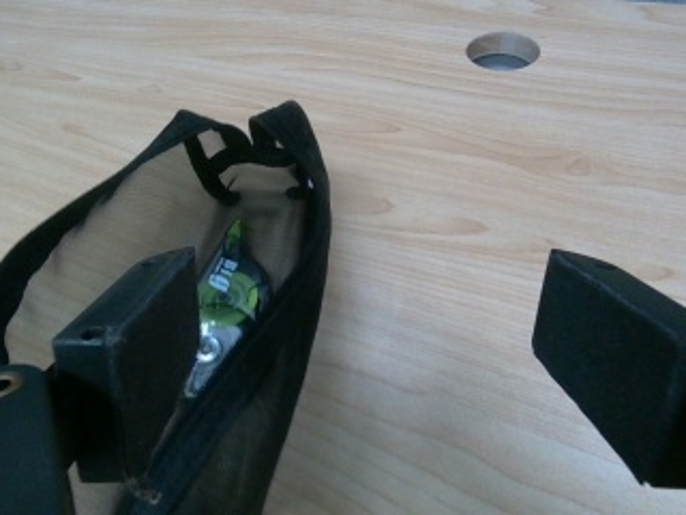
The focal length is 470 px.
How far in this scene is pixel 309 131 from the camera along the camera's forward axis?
0.702ft

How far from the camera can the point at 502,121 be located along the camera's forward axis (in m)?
0.292

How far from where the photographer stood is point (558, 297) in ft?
0.307

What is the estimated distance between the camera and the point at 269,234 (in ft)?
0.833

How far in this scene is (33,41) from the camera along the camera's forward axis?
42.7cm

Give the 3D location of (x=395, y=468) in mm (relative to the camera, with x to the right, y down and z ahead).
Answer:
(20, 81, 179)

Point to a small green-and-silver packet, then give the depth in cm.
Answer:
[226, 295], 21.7 cm

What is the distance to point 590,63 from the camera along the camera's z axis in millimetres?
318

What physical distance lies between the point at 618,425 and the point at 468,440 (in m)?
0.112

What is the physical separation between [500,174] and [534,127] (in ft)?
0.153

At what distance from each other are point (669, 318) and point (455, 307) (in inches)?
5.73

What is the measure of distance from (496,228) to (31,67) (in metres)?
0.417

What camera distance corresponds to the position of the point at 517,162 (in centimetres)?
27.0

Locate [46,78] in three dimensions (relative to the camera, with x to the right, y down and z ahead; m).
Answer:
(-0.254, -0.153, 0.384)

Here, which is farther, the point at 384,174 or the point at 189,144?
the point at 384,174

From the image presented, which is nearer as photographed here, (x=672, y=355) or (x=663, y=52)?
(x=672, y=355)

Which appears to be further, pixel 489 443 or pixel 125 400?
pixel 489 443

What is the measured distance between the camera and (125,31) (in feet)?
1.378
